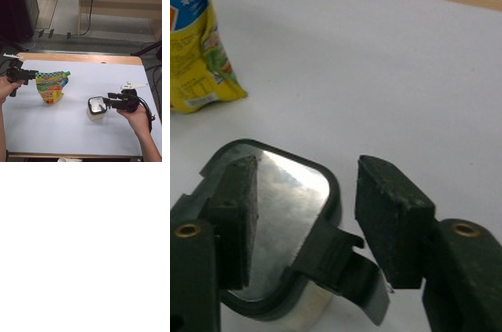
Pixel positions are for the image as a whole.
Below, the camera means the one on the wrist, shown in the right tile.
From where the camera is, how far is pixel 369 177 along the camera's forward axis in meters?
0.09

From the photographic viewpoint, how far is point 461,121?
25.9 centimetres

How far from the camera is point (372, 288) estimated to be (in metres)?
0.12

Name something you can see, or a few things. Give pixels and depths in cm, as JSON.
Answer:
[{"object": "pouch", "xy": [179, 57], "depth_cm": 23.3}]

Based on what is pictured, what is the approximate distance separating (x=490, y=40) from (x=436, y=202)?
0.600 ft

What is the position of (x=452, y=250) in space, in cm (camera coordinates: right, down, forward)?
(2.3, 1.7, 6.6)

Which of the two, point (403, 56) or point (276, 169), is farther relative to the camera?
point (403, 56)

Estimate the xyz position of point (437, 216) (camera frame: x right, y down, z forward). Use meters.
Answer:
(0.067, 0.034, 0.216)

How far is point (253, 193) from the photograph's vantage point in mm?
98

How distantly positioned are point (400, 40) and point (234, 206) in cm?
30.5

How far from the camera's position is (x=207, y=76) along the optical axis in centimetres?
26.7

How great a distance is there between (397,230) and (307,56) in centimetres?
29.5

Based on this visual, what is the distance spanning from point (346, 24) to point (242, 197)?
331 mm

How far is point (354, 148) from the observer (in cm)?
25.5

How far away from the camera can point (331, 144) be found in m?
0.26

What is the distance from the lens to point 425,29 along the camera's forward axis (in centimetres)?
33.2

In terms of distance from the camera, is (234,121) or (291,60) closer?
(234,121)

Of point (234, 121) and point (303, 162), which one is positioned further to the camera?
point (234, 121)
